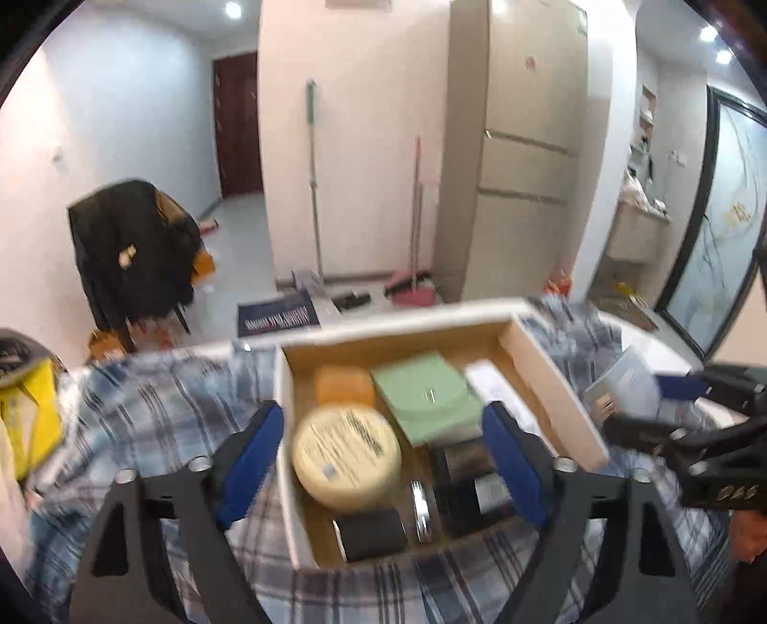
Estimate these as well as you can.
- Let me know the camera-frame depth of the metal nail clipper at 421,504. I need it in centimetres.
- Around 18.6 centimetres.
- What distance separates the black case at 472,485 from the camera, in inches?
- Around 6.2 inches.
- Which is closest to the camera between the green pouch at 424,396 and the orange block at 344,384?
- The orange block.
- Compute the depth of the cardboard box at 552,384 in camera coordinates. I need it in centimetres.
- Around 24.0 centimetres.
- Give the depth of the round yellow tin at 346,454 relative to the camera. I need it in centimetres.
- Around 17.1 centimetres.
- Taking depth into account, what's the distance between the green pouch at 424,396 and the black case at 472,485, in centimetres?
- Around 9.1 centimetres.
